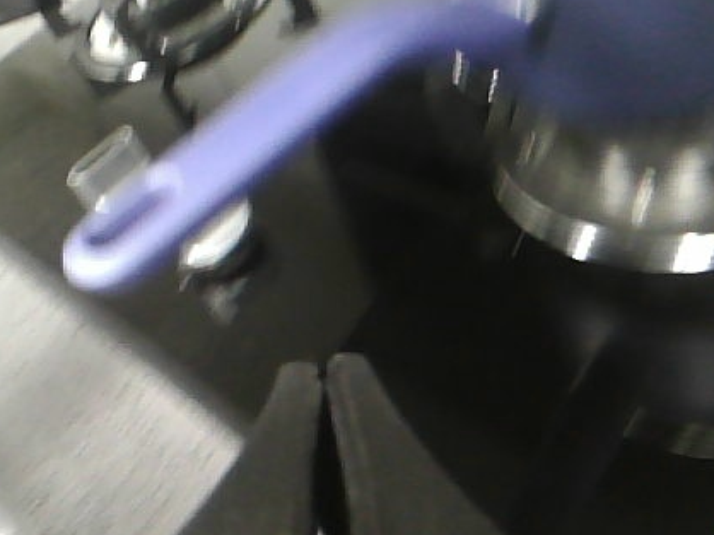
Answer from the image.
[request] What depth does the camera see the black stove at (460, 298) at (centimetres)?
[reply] 37.3 cm
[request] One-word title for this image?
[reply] Stovetop
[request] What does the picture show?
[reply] A blurry close-up of a dark stovetop with a shiny metal pot, a blue-purple handle over it, and dark gripper fingers at the bottom edge.
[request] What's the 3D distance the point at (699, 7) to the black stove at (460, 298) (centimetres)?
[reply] 15.9 cm
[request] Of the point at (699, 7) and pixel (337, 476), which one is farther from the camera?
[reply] The point at (699, 7)
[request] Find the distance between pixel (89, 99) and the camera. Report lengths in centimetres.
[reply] 62.0 cm
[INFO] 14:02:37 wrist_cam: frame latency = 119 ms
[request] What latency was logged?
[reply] The logged frame latency was 119 ms.
